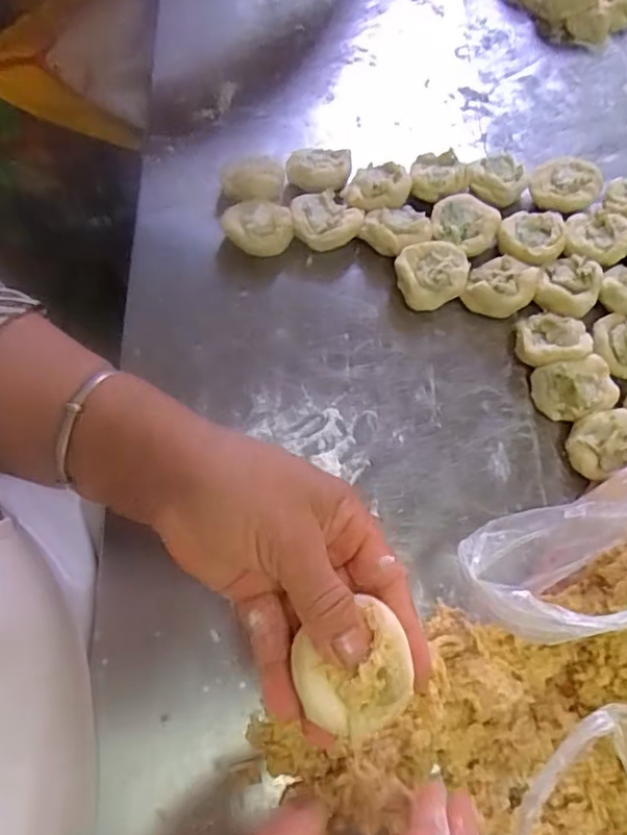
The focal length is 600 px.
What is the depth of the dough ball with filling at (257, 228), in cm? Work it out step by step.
Endpoints: (221, 226), (293, 226)
Actual span ~ 5.4 cm
Span in the image = 293 - 221 = 72 px
Distance = focal length * actual span / span in the image = 600 * 5.4 / 72 = 45.0 cm
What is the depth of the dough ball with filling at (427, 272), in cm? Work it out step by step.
Endpoints: (394, 269), (470, 269)
Actual span ~ 5.6 cm
Span in the image = 470 - 394 = 76 px
Distance = focal length * actual span / span in the image = 600 * 5.6 / 76 = 44.2 cm
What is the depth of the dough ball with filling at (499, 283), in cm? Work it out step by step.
Endpoints: (469, 274), (531, 300)
Actual span ~ 5.0 cm
Span in the image = sqrt((531 - 469)**2 + (300 - 274)**2) = 67 px
Distance = focal length * actual span / span in the image = 600 * 5.0 / 67 = 44.8 cm
